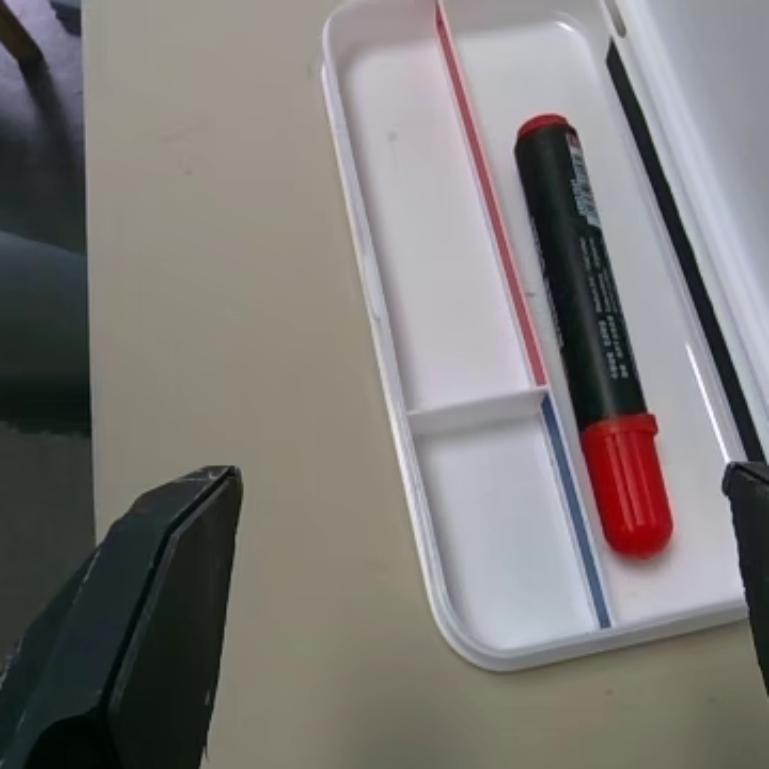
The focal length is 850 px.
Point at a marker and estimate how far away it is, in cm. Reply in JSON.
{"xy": [618, 428], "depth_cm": 20.3}
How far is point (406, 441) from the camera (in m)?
0.210
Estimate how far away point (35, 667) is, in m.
0.078
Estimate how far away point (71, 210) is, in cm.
115.1
